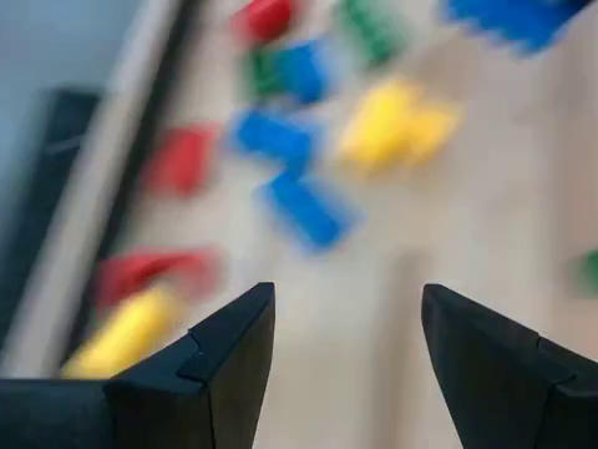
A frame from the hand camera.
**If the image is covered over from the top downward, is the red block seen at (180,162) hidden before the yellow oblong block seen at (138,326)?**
yes

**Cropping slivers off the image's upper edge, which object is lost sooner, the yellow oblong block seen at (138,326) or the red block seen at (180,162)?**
the red block

